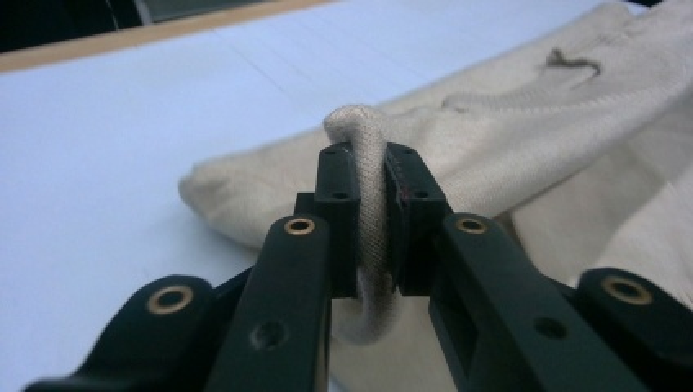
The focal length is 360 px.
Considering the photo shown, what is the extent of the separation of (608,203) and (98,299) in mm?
289

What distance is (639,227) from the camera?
203 mm

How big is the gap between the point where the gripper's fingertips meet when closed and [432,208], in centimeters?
2.9

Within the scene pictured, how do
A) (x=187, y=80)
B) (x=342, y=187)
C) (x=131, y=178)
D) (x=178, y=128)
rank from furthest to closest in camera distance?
(x=187, y=80) → (x=178, y=128) → (x=131, y=178) → (x=342, y=187)

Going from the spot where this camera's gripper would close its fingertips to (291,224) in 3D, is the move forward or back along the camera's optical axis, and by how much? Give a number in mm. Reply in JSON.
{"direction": "back", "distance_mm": 28}

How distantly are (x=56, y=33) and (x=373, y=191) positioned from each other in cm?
170.5

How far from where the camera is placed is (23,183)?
21.9 cm

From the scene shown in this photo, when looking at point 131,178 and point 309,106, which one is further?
point 309,106

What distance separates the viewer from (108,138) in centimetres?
25.3

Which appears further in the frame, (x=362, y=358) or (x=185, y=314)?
(x=362, y=358)

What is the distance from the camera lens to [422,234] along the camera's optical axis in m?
0.086

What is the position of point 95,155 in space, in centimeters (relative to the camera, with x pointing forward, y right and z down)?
(24.0, -17.2, -2.8)

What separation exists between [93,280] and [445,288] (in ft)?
0.589

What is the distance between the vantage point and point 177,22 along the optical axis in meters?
0.449

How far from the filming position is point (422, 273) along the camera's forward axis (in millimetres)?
88

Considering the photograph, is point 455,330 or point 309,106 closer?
point 455,330

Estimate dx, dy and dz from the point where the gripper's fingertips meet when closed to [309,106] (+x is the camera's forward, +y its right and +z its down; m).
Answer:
(0.182, -0.035, -0.068)

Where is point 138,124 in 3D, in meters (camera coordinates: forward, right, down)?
(0.266, -0.158, -0.054)

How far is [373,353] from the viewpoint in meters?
0.154

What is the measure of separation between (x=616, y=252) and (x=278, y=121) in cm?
23.4

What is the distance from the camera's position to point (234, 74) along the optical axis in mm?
324

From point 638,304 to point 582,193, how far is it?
0.191 m

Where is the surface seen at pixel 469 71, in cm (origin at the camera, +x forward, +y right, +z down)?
(33.0, 11.5, -11.7)

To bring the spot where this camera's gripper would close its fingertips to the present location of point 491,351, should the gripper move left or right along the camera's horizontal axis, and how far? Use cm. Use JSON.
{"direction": "right", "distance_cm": 1.8}

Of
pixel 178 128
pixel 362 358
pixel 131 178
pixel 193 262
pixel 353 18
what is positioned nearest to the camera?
pixel 362 358

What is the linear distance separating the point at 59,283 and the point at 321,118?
0.623 ft

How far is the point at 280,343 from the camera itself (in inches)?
1.98
